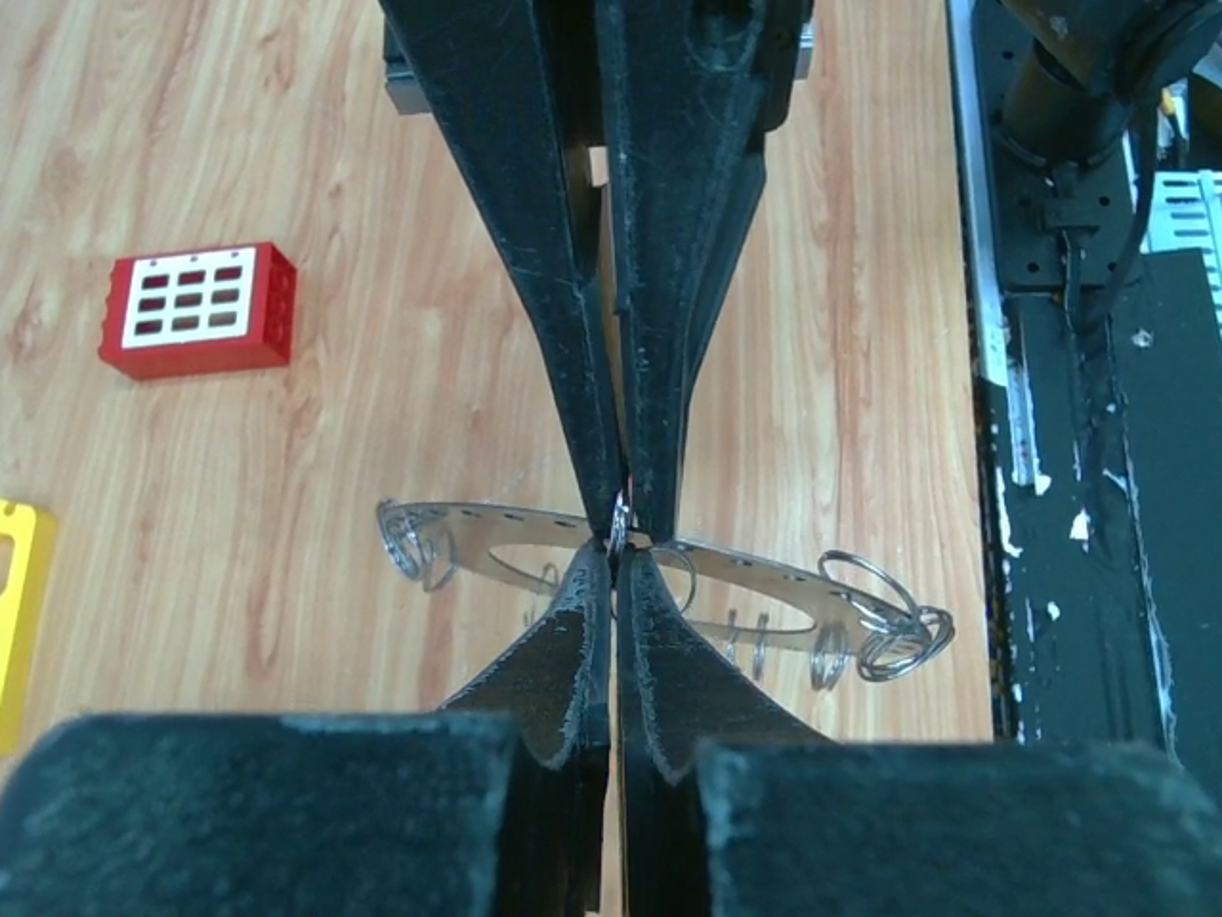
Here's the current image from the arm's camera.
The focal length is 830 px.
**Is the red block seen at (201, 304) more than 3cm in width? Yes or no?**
yes

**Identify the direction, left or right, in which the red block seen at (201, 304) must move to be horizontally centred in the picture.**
right

